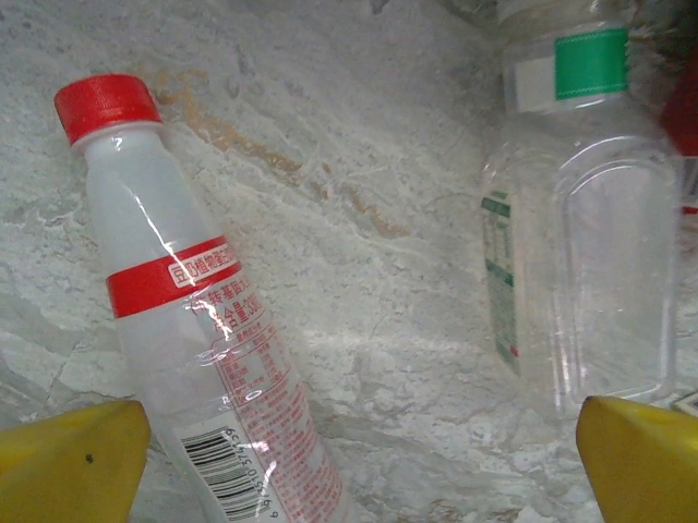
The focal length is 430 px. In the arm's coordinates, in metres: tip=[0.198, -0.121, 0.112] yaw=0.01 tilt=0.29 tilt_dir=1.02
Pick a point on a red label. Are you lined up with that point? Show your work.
Red label: pixel (168, 278)
Spot straight below the gripper: (325, 295)
Error right in the picture ~ -0.053 m
Error up in the picture ~ 0.021 m
Picture right, in the arm's axes = (cos(yaw), sin(yaw)) = (cos(0.01), sin(0.01)) = (1.000, 0.010)
Picture up, in the arm's axes = (-sin(yaw), cos(yaw)) = (-0.010, 1.000)
Move = error right * picture right + error up * picture up = -0.053 * (1.000, 0.010) + 0.021 * (-0.010, 1.000) = (-0.053, 0.020) m
New position = tip + move = (0.198, -0.121) + (-0.053, 0.020) = (0.145, -0.101) m
Length of the move = sqrt((-0.053)**2 + 0.020**2) = 0.057 m
Lined up (within 0.02 m)? 0.057 >= 0.02, so no
